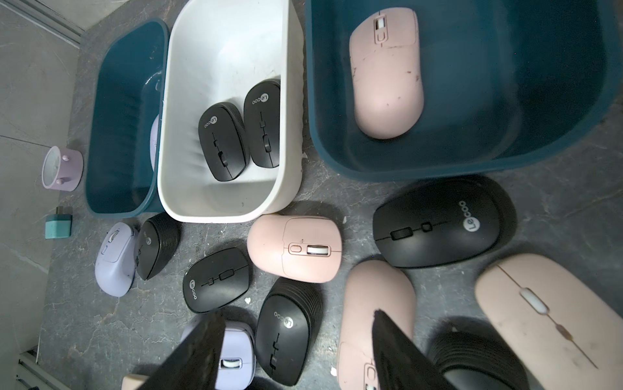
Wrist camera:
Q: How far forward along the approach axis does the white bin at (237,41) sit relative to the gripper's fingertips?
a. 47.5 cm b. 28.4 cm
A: b
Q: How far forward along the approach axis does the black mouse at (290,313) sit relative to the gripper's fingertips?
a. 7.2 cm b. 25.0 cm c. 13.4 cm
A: a
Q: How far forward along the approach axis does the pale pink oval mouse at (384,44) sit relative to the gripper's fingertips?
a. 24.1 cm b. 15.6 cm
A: b
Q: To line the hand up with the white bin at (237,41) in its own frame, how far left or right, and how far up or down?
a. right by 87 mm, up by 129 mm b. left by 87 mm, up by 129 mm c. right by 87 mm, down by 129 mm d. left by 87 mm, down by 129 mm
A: b
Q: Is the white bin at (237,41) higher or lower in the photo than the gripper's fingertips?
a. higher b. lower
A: a
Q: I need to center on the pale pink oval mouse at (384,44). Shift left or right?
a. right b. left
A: a
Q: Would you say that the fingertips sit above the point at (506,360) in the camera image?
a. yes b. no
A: a
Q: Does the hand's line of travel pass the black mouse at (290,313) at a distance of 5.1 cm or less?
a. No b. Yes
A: a
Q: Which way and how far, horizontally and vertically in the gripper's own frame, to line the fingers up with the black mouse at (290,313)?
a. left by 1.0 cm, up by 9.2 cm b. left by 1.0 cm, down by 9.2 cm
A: b
